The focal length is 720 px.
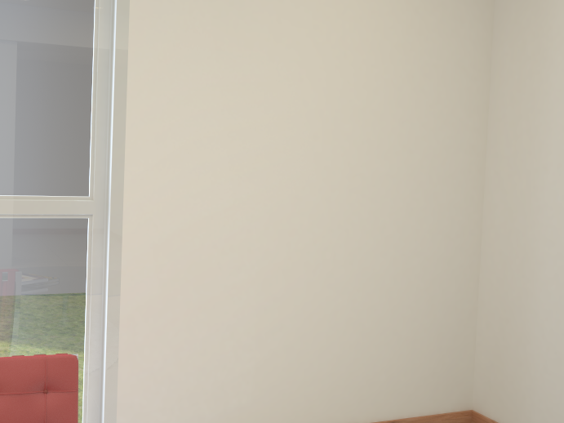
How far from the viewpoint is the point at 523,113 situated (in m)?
3.86

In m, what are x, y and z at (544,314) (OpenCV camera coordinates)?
(1.32, 0.52, 3.73)

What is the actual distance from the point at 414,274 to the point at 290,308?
757 millimetres

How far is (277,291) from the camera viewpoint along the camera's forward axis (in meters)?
3.60

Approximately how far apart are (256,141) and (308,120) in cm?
30

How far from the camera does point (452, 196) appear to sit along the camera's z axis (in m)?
4.03

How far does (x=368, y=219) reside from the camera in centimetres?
380

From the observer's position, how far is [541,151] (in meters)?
3.75

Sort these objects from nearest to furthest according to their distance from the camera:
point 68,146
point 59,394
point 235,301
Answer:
point 59,394 < point 68,146 < point 235,301

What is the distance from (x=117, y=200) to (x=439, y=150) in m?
1.78

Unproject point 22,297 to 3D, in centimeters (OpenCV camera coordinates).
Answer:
(-114, 38, 312)

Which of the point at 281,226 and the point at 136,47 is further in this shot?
the point at 281,226

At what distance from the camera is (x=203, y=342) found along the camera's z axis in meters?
3.45

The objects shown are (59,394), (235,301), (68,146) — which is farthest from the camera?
(235,301)

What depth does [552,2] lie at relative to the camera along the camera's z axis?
12.1 ft

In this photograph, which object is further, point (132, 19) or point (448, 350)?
point (448, 350)

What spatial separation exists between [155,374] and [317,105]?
152cm

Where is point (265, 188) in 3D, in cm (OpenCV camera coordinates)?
(-8, -11, 352)

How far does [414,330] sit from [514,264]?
0.64m

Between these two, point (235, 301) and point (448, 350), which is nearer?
point (235, 301)

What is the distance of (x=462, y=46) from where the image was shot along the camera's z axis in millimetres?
3971

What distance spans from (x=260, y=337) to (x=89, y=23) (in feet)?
5.55

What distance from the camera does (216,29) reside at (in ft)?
11.0
